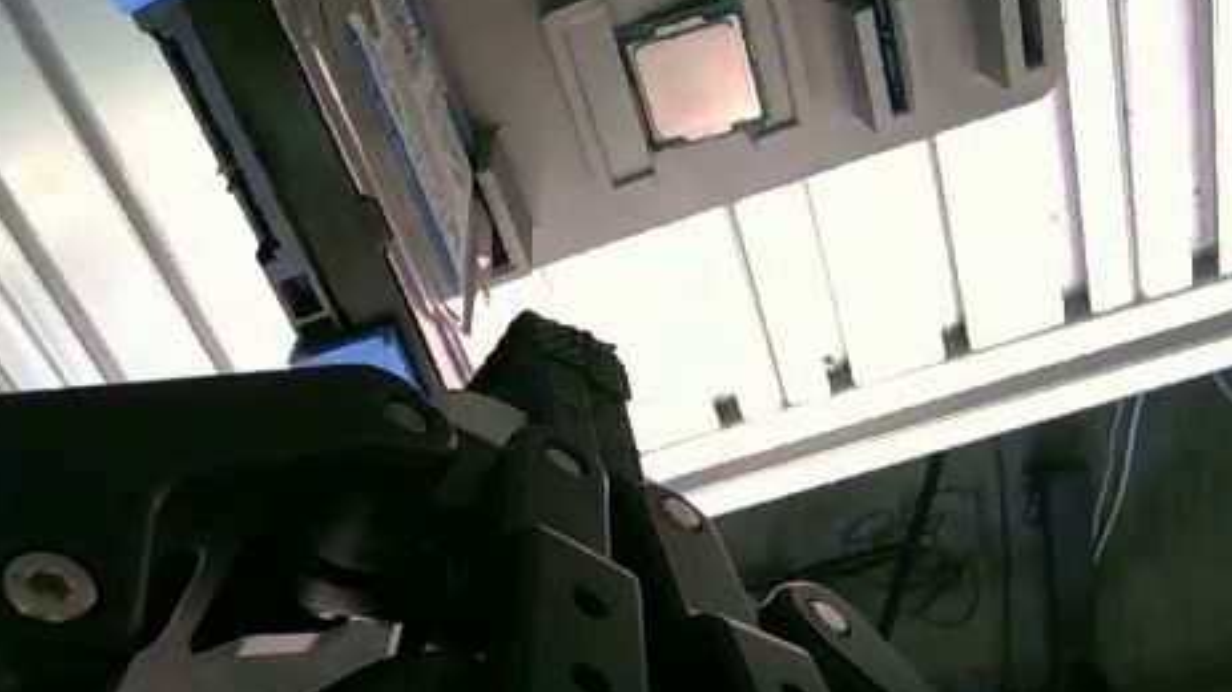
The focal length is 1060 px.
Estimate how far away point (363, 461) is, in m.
0.10
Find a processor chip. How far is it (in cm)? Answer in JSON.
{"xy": [693, 70], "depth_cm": 29.7}
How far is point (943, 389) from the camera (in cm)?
36.9
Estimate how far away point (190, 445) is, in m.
0.09
